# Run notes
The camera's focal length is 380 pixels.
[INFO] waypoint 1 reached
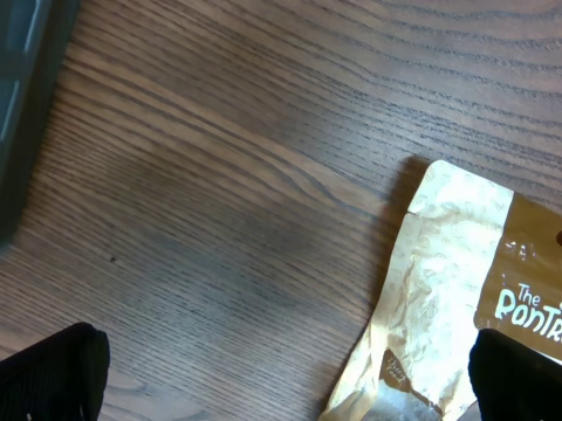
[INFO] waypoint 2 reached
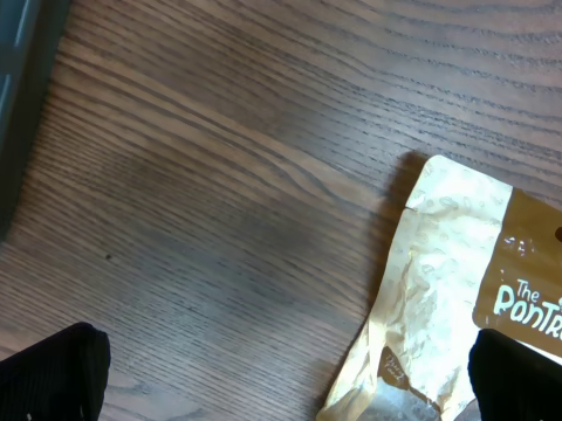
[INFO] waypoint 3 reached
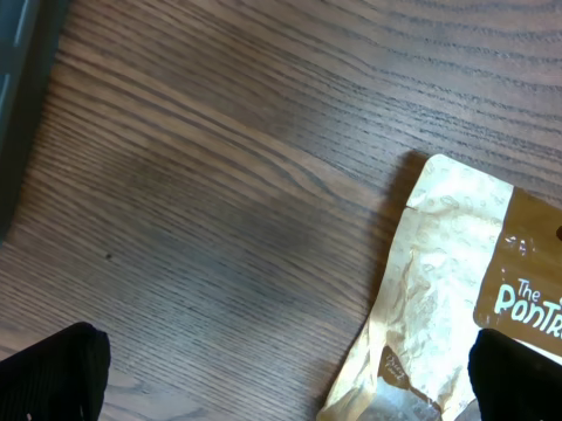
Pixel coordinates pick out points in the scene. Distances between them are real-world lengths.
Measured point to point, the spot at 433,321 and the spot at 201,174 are 13.4 centimetres apart.
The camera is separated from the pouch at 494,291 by 17.1 centimetres.
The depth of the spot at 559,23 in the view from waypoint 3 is 18.0 centimetres.
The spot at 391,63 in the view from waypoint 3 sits 18.6 centimetres from the camera.
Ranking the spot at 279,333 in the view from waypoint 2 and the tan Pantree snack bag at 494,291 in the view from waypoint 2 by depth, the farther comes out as the spot at 279,333 in the view from waypoint 2.
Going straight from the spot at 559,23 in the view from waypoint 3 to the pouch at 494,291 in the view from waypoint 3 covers 13.2 centimetres.
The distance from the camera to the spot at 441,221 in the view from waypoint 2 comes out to 17.2 centimetres.
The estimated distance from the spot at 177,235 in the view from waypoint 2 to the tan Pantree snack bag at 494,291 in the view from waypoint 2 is 16.0 centimetres.
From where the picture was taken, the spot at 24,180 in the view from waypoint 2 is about 20.7 centimetres away.
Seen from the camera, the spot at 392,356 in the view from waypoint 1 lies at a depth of 19.5 centimetres.
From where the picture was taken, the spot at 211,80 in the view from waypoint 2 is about 19.2 centimetres away.
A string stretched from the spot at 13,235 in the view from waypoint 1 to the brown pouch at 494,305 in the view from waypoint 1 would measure 25.6 centimetres.
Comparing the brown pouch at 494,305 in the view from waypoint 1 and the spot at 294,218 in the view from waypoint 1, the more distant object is the spot at 294,218 in the view from waypoint 1.
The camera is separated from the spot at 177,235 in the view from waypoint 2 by 20.9 centimetres.
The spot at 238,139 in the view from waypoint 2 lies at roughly 19.8 centimetres from the camera.
